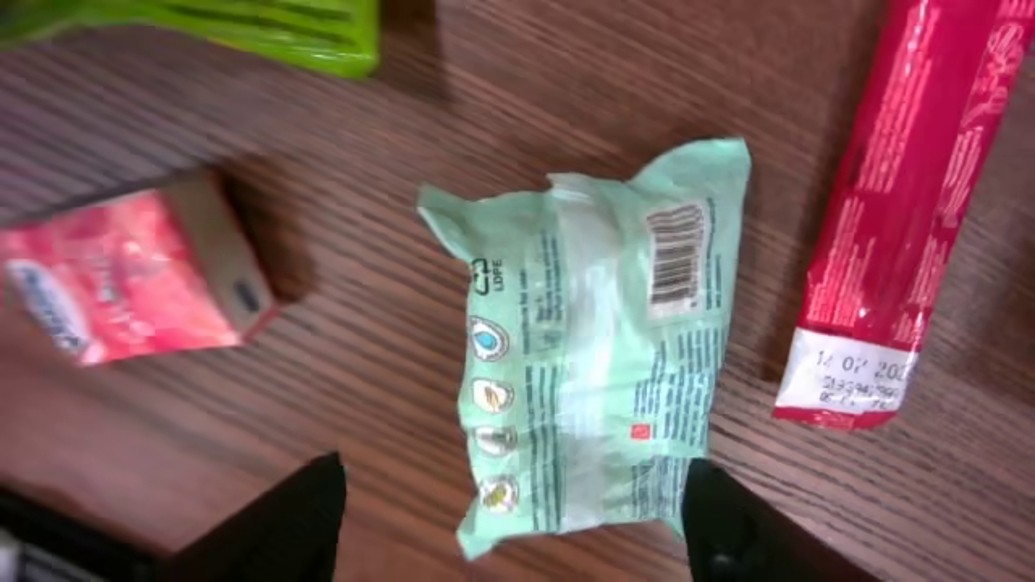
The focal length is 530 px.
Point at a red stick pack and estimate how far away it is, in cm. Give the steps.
Position in the image: (898, 194)
Edges: (834, 187), (959, 225)
Apparent span = sqrt((959 - 834)^2 + (225 - 187)^2) = 131 px
Actual span ≈ 3.1 cm
Depth = focal length * actual span / apparent span = 530 * 3.1 / 131 = 12.5 cm
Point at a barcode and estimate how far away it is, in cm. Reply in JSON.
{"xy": [676, 254], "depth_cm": 13.2}
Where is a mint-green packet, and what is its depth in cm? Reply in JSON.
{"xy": [591, 372], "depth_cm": 13.4}
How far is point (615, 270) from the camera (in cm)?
12.9
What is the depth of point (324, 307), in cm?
18.5
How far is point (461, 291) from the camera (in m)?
0.173
